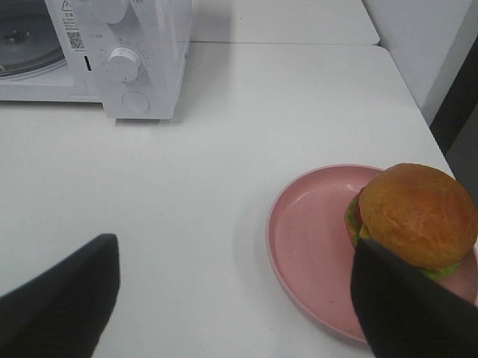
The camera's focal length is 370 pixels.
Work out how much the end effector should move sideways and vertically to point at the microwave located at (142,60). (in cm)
10.8 left and 3.1 up
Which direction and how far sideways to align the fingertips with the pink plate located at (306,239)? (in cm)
7.6 right
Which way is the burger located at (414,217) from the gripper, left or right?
right
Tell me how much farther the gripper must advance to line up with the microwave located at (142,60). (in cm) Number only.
36.5
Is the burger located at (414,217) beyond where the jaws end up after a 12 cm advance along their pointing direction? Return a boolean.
True
